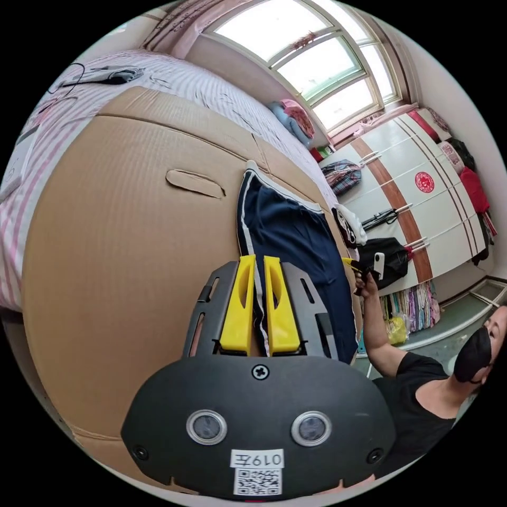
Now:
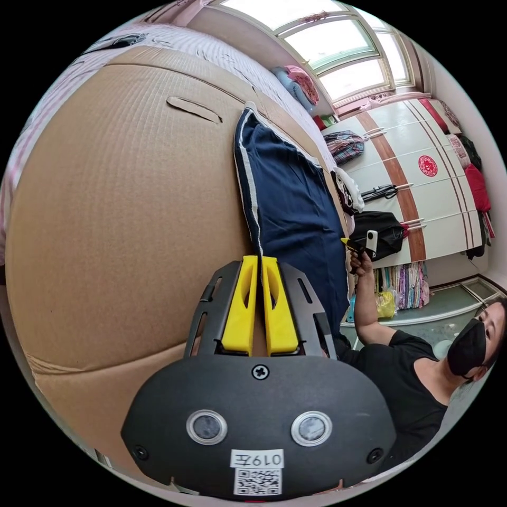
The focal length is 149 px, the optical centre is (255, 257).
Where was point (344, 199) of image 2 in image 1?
[347, 236]
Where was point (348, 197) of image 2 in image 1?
[350, 233]
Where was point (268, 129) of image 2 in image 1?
[271, 189]
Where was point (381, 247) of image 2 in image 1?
[388, 274]
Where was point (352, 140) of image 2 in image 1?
[349, 169]
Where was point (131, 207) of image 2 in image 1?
[150, 318]
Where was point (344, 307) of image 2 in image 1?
[352, 350]
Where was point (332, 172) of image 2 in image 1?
[333, 210]
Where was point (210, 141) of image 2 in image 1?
[215, 223]
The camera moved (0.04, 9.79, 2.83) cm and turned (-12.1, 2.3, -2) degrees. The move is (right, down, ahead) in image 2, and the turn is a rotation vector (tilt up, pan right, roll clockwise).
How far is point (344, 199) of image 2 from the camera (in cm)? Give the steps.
Match in image 1: (347, 236)
Lens distortion: too large to triangulate
Estimated depth ≈ 109.8 cm
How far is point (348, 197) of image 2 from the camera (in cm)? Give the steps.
Match in image 1: (350, 233)
Lens distortion: too large to triangulate
Estimated depth ≈ 107.8 cm
